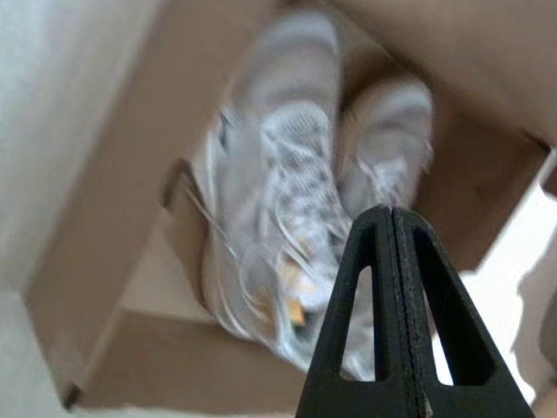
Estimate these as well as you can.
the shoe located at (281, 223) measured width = 10 cm
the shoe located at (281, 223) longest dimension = 24 cm
